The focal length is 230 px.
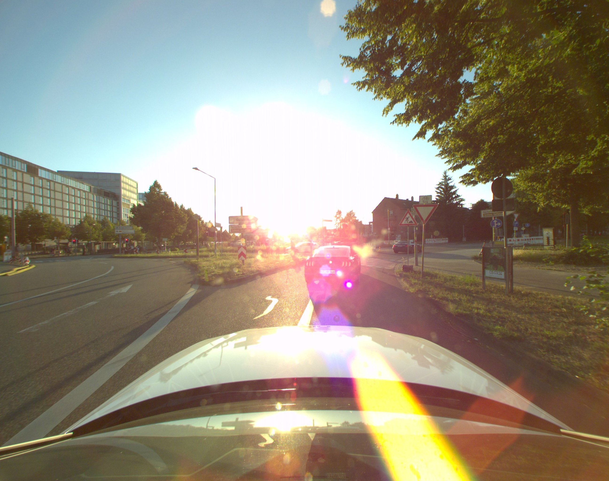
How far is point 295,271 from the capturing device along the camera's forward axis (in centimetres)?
1227

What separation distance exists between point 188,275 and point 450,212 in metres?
63.3

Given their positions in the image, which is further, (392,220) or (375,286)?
(392,220)

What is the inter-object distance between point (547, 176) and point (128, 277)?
21023mm

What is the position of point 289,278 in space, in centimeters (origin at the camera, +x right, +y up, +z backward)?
(-84, -170, -987)

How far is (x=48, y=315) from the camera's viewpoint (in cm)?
520

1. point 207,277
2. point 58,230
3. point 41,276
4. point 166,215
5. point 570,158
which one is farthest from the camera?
point 58,230

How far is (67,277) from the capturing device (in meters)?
11.5

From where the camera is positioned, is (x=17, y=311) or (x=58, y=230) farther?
(x=58, y=230)

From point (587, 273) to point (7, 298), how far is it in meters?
14.1

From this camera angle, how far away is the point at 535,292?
636cm

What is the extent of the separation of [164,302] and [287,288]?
3587 millimetres

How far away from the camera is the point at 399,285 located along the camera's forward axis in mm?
8102

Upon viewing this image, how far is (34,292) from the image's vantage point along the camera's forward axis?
7.90m

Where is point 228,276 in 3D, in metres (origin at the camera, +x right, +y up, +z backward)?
(-3.45, -1.56, -9.72)

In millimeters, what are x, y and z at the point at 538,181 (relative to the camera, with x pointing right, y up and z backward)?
(11283, 2807, -11171)

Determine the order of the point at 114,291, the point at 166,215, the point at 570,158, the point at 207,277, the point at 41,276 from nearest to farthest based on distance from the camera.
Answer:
the point at 570,158
the point at 114,291
the point at 207,277
the point at 41,276
the point at 166,215

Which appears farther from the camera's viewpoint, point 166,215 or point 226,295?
point 166,215

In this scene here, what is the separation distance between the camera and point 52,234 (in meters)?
51.6

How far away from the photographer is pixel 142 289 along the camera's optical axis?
316 inches

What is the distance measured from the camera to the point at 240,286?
834 centimetres

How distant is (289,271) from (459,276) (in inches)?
305

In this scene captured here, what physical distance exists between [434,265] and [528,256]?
5.47 metres
